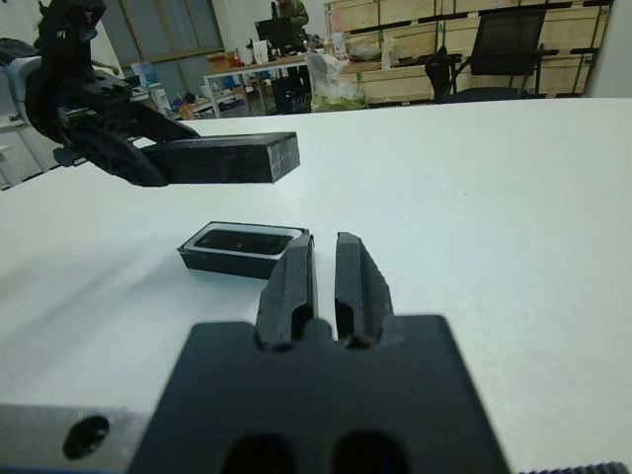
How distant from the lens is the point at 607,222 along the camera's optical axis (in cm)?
23.5

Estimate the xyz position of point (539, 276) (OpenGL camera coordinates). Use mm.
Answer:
(146, -16, -200)

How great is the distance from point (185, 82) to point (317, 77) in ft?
9.191

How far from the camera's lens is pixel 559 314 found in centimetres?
17.4

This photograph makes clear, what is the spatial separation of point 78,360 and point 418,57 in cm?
286.1

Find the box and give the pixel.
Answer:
[238,250]

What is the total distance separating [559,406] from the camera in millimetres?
135

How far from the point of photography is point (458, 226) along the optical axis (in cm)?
26.0

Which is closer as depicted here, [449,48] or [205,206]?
[205,206]

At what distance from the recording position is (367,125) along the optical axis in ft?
1.835

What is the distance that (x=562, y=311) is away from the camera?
0.576 feet

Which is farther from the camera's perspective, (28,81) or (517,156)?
(517,156)

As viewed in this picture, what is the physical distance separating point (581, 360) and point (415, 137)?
39.5 cm

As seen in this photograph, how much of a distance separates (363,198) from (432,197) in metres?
0.072

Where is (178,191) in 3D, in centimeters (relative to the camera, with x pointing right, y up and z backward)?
(-21.5, 9.1, -42.5)

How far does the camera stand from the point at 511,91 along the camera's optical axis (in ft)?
5.822

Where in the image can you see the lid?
(222, 159)

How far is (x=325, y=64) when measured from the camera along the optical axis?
2.330 metres

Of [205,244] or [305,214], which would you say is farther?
[305,214]
